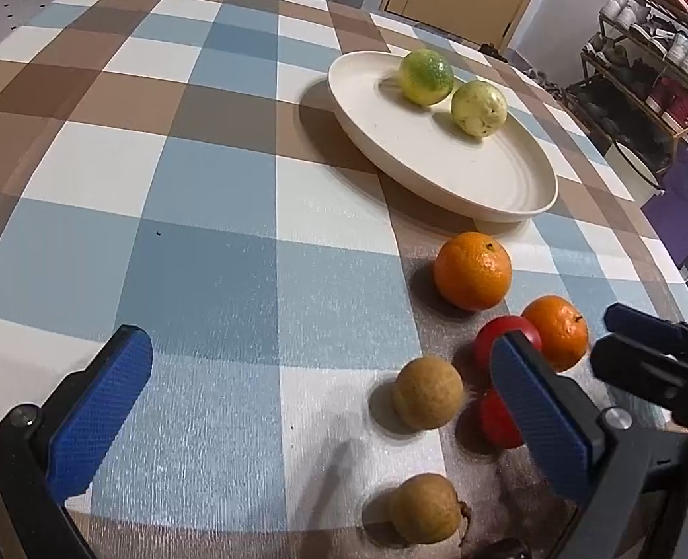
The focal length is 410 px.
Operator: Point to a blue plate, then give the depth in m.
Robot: Not in the image.
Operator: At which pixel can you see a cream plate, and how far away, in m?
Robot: column 464, row 167, 0.311 meters
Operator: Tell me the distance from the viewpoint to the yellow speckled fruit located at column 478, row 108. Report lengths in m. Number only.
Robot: 0.324
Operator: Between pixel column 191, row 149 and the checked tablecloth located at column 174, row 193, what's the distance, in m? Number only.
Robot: 0.043
